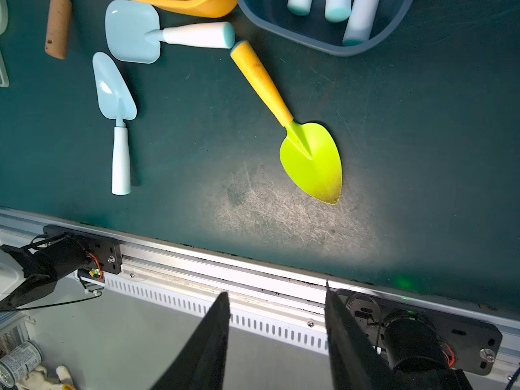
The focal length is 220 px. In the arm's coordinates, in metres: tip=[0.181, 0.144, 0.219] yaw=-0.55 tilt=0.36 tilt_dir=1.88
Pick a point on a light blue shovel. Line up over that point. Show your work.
Light blue shovel: pixel (117, 106)
Spot straight below the gripper: (320, 189)
Gap right in the picture ≈ -0.316 m
Gap up in the picture ≈ 0.103 m
Picture right, in the arm's axes = (cos(yaw), sin(yaw)) = (cos(-0.55), sin(-0.55)) = (0.853, -0.523)
Picture up, in the arm's axes = (-sin(yaw), cos(yaw)) = (0.523, 0.853)
Move = gap right * picture right + gap up * picture up = -0.316 * (0.853, -0.523) + 0.103 * (0.523, 0.853) = (-0.216, 0.253) m
New position = tip + move = (0.181, 0.144) + (-0.216, 0.253) = (-0.035, 0.397) m
Distance to move = sqrt((-0.216)^2 + 0.253^2) = 0.333 m
Already lined up (within 0.02 m)? 0.333 >= 0.02, so no
